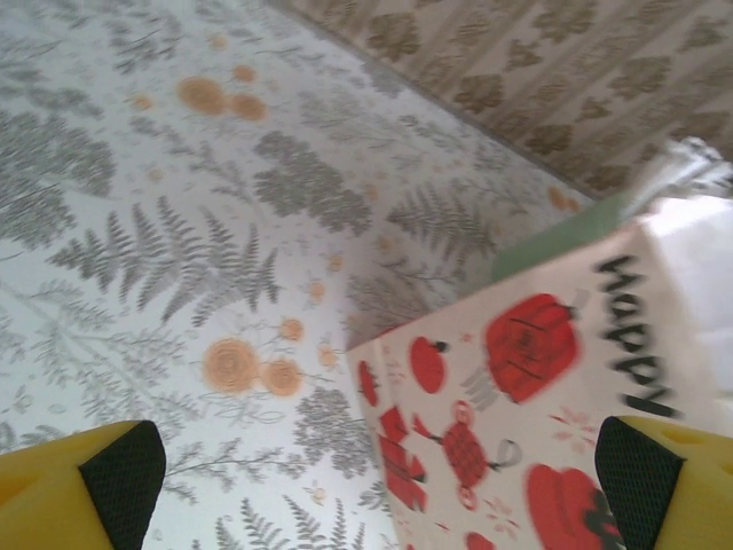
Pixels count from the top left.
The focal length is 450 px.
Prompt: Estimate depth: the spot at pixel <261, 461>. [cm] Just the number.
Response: 32.0

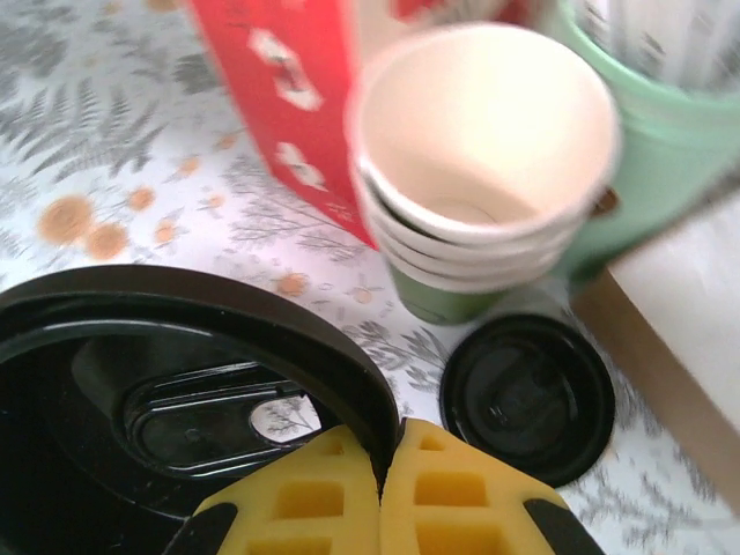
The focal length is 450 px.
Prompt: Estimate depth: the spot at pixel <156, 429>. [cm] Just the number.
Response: 10.8

